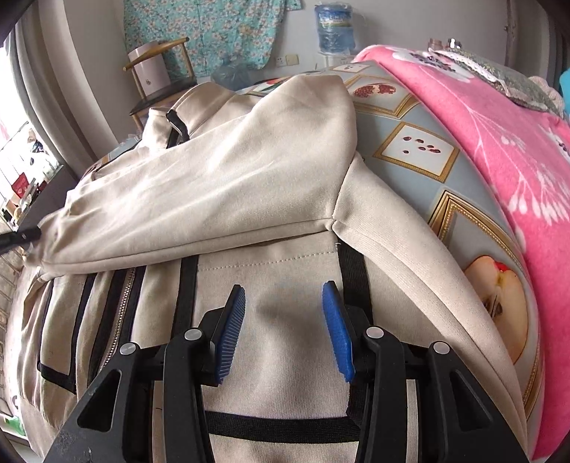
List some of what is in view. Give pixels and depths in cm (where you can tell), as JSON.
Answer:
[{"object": "sleeve", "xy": [221, 192], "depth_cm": 14.9}, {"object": "pink blanket", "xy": [496, 147]}, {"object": "jacket", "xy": [280, 273], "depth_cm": 13.1}]

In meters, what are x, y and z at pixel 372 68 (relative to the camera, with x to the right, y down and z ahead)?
(0.140, -0.265, 0.280)

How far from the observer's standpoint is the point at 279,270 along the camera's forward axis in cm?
13.2

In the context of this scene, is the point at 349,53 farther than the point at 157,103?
Yes

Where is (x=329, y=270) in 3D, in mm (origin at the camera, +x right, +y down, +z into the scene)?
(25, 22, 127)

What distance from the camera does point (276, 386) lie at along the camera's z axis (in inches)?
3.67

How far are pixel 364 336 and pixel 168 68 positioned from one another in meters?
1.992

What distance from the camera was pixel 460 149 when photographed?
0.456 ft

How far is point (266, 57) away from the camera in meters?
1.291

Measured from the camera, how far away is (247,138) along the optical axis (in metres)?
0.185

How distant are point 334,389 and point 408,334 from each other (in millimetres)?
45

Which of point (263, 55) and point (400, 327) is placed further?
point (263, 55)

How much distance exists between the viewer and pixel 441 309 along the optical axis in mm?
78

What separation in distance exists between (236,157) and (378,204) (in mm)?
121

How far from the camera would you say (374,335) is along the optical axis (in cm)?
6.7

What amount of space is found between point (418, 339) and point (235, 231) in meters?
0.117

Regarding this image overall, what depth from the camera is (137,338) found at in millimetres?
112

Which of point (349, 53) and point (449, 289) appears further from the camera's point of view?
point (349, 53)
